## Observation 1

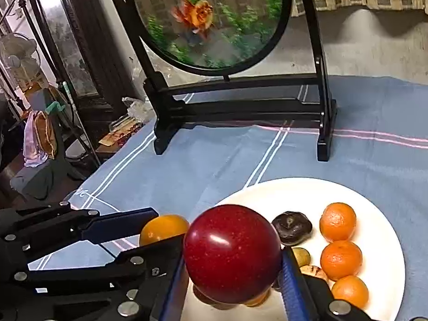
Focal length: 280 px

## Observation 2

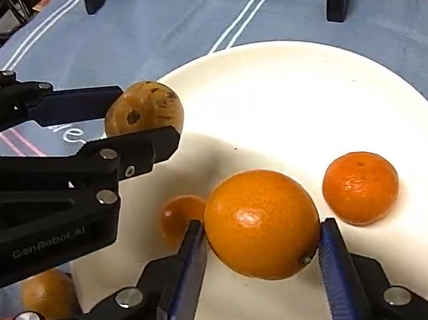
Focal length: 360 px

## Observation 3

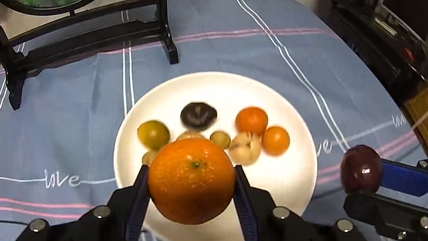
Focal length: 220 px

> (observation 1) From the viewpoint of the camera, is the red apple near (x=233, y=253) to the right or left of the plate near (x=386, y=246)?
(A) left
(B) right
(A)
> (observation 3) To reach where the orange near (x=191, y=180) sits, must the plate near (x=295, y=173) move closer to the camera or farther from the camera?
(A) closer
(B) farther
(A)
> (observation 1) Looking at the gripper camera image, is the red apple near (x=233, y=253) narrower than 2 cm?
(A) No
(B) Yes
(A)
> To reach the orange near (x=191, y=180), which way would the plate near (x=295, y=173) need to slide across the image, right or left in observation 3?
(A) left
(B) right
(A)
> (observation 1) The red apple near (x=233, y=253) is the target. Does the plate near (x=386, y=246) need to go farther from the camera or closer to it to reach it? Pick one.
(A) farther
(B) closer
(B)
